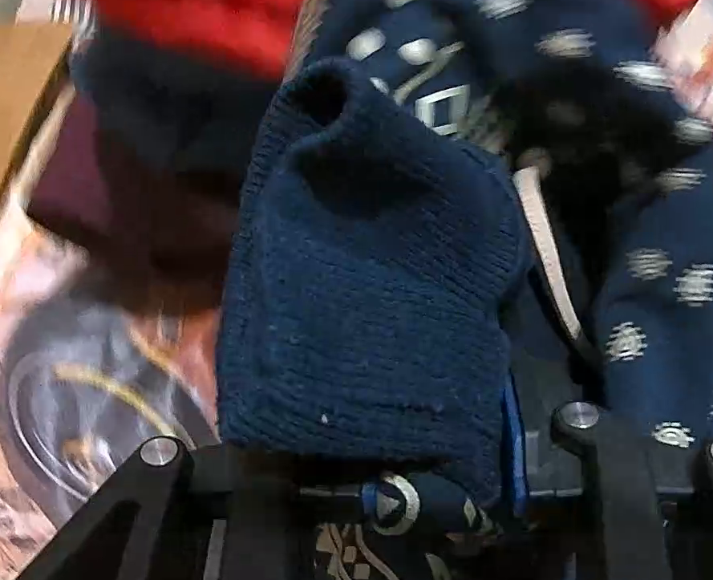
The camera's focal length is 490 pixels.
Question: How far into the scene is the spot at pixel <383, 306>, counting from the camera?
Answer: Roughly 7.1cm.

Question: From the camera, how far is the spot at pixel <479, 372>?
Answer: Maybe 7.5cm.

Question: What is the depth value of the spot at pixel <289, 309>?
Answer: 6.6cm.

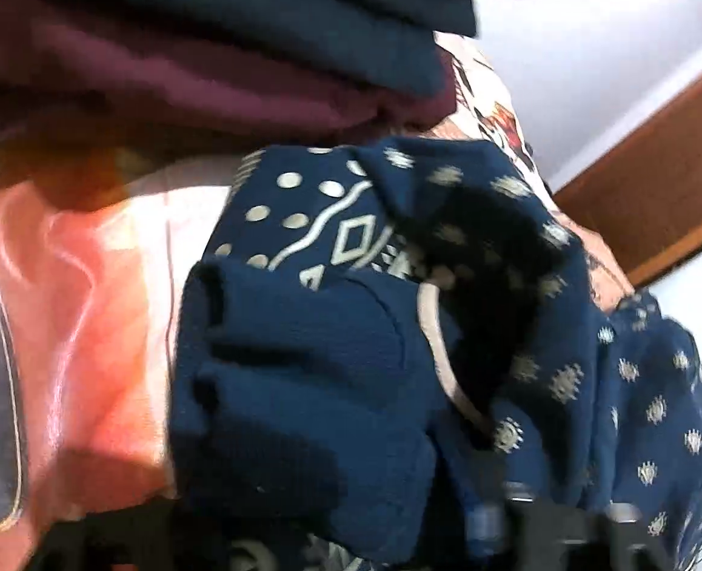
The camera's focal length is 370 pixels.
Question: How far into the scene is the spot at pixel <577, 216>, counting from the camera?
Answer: Roughly 179.9cm.

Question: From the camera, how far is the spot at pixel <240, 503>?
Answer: Maybe 6.9cm.

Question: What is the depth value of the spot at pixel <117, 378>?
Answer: 10.7cm.

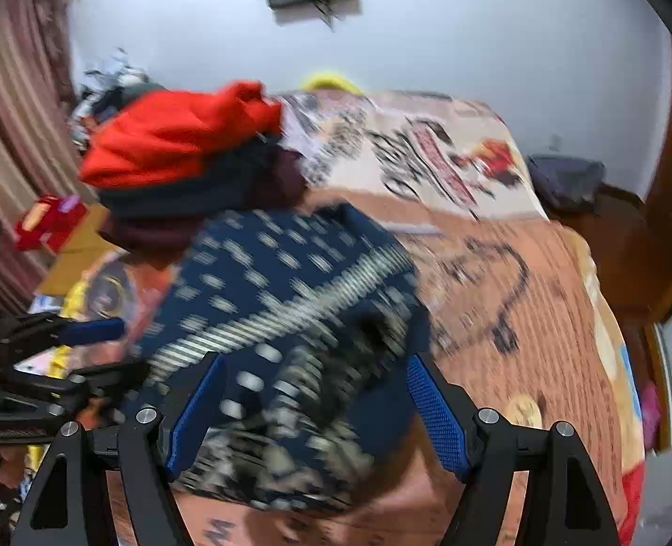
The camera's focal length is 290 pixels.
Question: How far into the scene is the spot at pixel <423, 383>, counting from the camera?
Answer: Roughly 9.7cm.

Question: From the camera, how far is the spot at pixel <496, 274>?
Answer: Maybe 26.7cm.

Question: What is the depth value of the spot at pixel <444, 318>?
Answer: 24.3cm.

